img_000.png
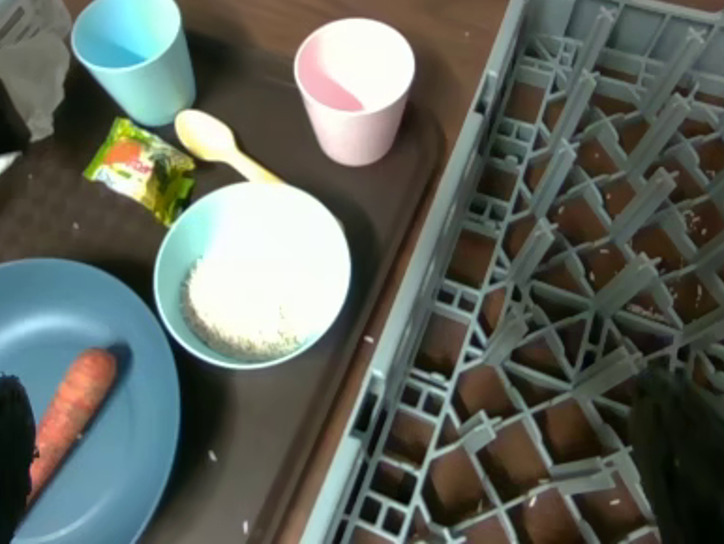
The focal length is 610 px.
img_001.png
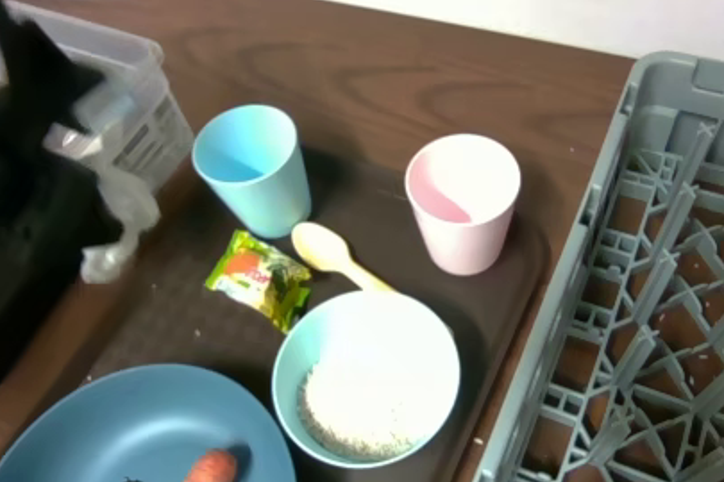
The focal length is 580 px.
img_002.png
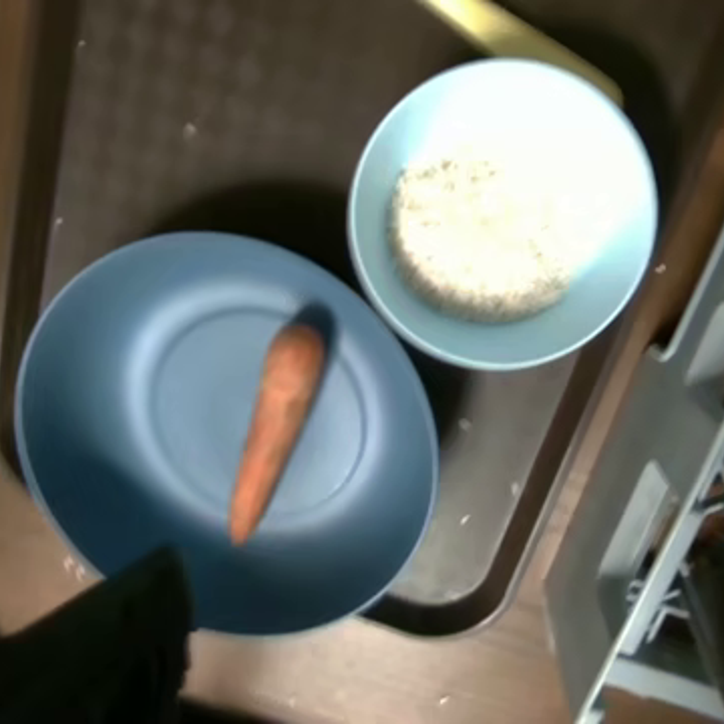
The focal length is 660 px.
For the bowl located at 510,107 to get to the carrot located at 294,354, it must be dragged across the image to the left.
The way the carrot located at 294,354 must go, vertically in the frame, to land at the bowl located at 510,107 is up.
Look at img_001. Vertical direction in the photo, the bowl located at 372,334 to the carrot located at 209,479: down.
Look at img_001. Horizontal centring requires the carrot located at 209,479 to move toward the right.
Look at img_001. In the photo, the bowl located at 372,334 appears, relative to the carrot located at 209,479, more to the right.
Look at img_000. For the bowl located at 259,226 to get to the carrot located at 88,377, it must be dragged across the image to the left.
